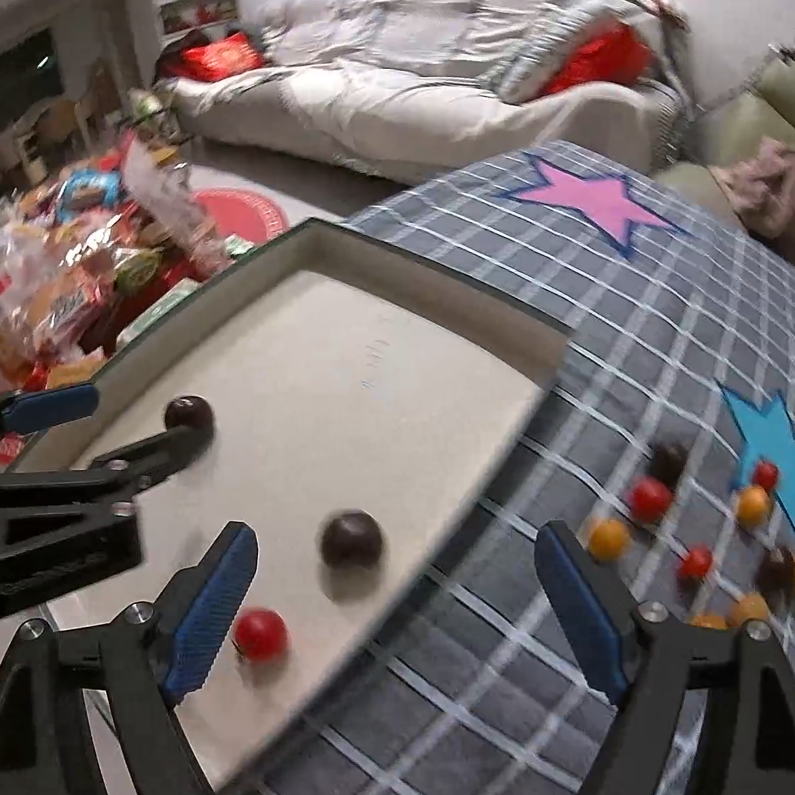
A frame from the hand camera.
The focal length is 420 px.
Q1. closer one? the grey checked cloth / the pink star @ (601, 198)
A1. grey checked cloth

Q2. What is the direct line distance between the pink star @ (601, 198) and the small red fruit @ (260, 635) (centimetres)? A rough figure will do.
A2. 50

Q3. Please give distance of the grey checked cloth @ (466, 720) from the rounder dark fruit @ (350, 540). (in centimetres) A rough figure will do.
A3. 9

Q4. Exceeds 1cm in width: the rounder dark fruit @ (350, 540)? True or false?
A4. true

